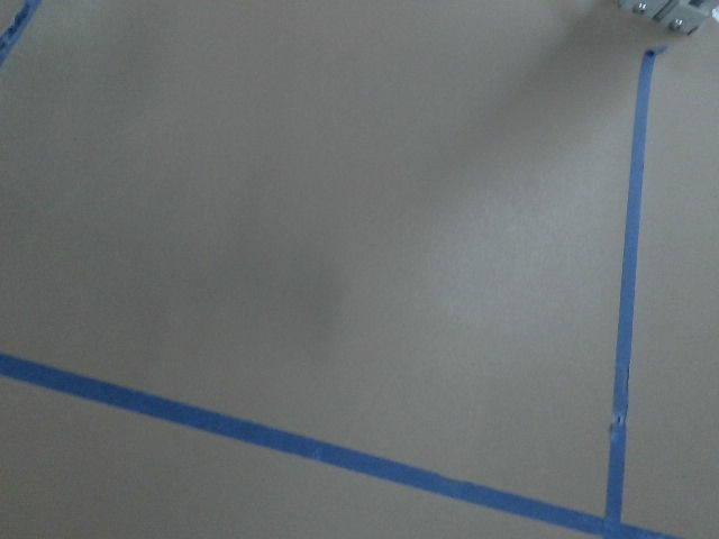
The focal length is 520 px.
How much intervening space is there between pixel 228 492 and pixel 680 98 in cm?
41.0

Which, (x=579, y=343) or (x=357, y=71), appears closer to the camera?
(x=579, y=343)

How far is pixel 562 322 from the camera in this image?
31.4cm

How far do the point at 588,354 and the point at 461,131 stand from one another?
15.9 cm

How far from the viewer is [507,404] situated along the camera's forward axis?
11.42 inches

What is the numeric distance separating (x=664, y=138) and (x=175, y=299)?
1.149 feet

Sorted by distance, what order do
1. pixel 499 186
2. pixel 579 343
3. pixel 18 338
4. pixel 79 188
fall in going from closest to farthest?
pixel 18 338 → pixel 79 188 → pixel 579 343 → pixel 499 186

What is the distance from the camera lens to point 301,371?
0.273 metres

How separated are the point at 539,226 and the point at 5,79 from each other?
1.057 feet

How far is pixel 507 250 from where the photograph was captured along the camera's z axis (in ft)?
1.052

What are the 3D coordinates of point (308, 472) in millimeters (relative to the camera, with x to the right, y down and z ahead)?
(-26, 99, 259)

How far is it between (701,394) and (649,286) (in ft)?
0.236

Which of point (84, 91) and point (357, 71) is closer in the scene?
point (84, 91)

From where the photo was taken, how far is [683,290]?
34.2cm

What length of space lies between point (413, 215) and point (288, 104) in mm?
102

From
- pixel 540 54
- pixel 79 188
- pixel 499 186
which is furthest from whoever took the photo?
pixel 540 54

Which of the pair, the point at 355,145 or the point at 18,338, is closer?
the point at 18,338

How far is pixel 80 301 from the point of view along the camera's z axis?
0.854 feet

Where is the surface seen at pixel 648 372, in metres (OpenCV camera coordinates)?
(0.175, 0.061, 0.317)

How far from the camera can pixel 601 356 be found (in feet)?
1.025

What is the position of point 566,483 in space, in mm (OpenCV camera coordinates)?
(113, 115, 284)

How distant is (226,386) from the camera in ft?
0.864

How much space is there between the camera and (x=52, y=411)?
24.4cm
